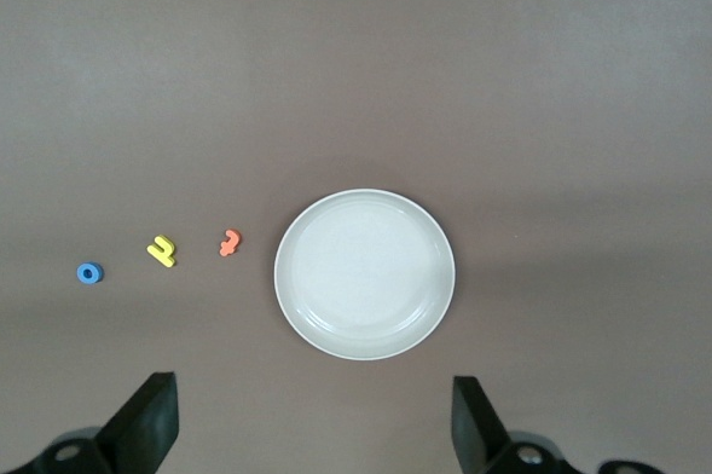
1. The beige plate @ (364, 273) closer than 20 centimeters to the fingertips? Return a boolean.
false
